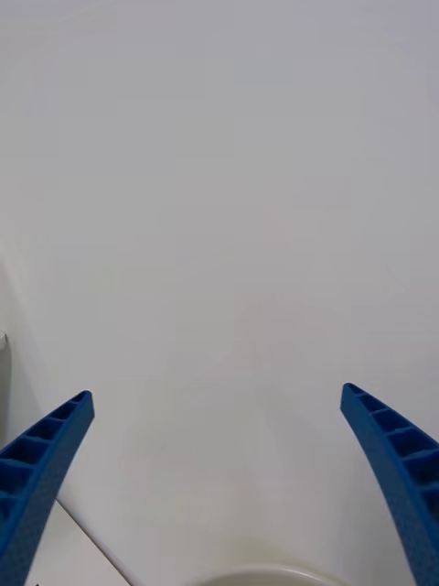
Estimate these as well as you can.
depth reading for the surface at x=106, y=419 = 420 millimeters
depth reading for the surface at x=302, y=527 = 273 millimeters
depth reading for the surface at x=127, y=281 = 355 millimeters
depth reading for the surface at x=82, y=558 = 505 millimeters
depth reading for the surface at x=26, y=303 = 490 millimeters
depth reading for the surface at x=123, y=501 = 435 millimeters
